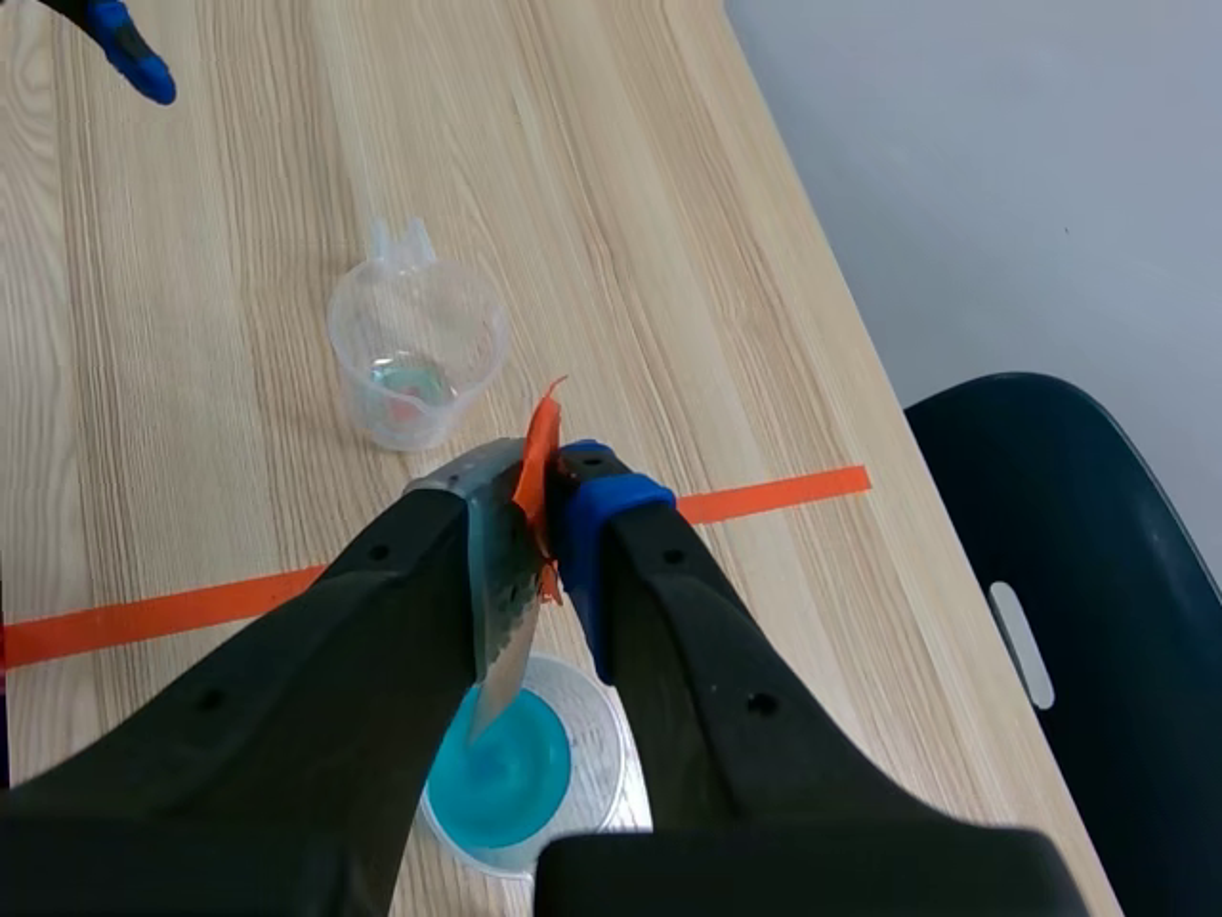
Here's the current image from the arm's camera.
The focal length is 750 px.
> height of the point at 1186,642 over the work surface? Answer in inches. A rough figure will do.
2
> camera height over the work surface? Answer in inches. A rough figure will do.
17
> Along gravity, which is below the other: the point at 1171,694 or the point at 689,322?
point at 689,322
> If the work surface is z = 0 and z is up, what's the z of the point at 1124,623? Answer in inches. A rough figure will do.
1
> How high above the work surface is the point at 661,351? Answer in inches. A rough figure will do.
0
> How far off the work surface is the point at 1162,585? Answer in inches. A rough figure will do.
2
